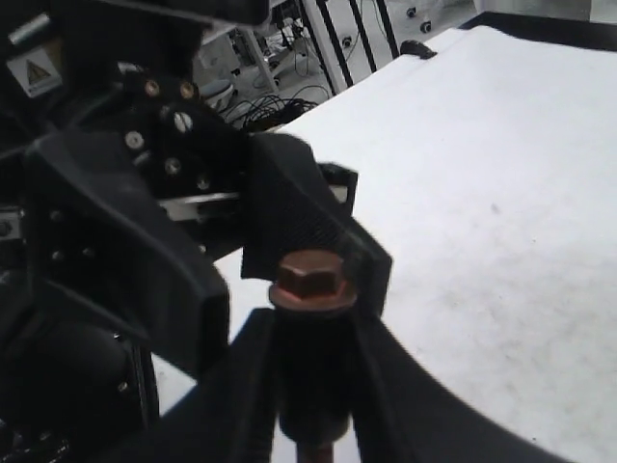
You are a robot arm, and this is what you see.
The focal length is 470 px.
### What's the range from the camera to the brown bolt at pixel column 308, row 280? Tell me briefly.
About 10.5 cm from the camera.

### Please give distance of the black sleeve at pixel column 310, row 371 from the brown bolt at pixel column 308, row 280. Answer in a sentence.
The distance is about 2.0 cm.

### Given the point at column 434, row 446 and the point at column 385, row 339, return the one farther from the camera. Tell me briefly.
Looks like the point at column 385, row 339.

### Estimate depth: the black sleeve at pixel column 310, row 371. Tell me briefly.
Close to 10.4 cm.

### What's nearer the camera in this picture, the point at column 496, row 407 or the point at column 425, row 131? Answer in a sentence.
The point at column 496, row 407 is nearer the lens.

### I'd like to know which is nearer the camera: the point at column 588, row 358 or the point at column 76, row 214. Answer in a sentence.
It looks like the point at column 76, row 214 is nearer.

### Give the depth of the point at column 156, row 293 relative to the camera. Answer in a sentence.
That's 11.5 cm.

